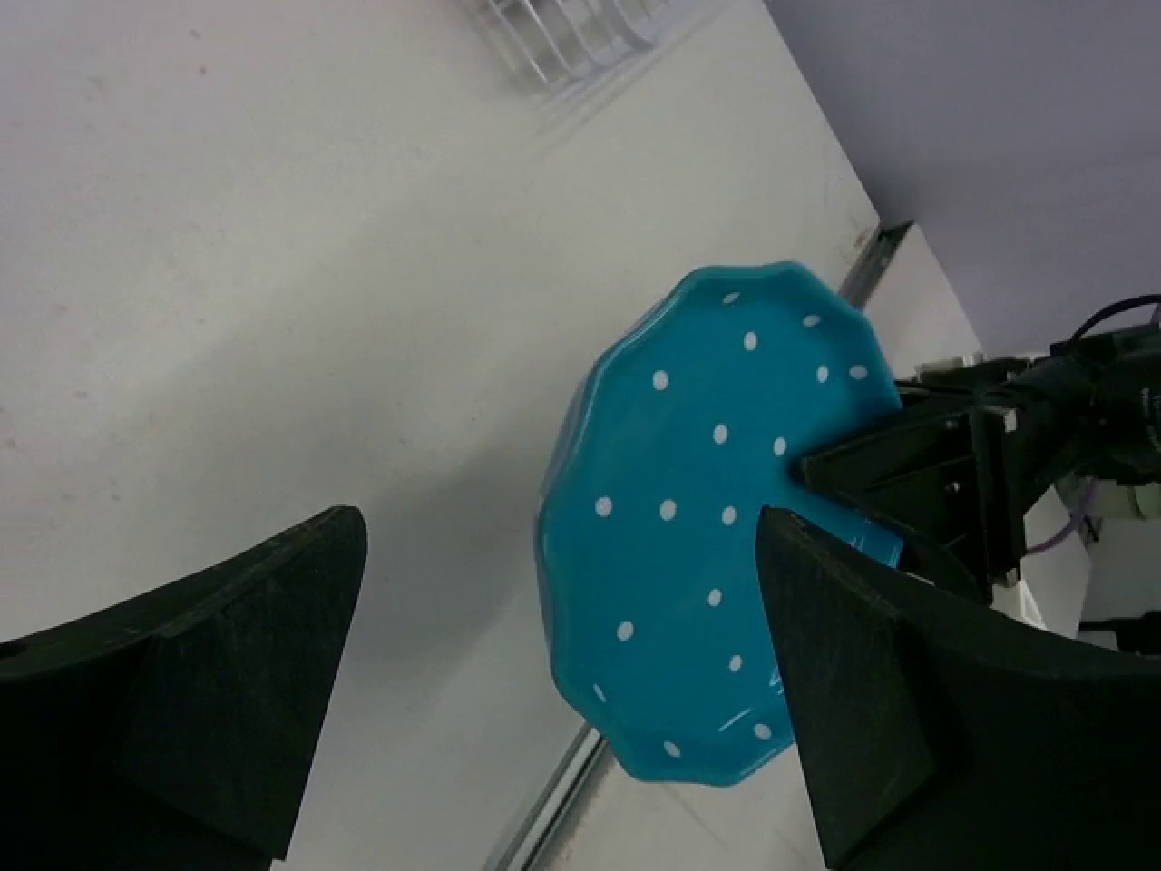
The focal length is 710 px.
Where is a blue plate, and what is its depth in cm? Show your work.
Position in the image: (751, 367)
Edges: (593, 724), (840, 299)
Size in pixels = sqrt((840 - 593)^2 + (724 - 299)^2) = 492 px
Real size ≈ 18.2 cm
Depth = focal length * real size / size in pixels = 710 * 18.2 / 492 = 26.3 cm
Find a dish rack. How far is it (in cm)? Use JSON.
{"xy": [570, 40], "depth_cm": 53.1}
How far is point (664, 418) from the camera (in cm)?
26.0
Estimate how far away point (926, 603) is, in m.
0.091
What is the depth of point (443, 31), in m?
0.464
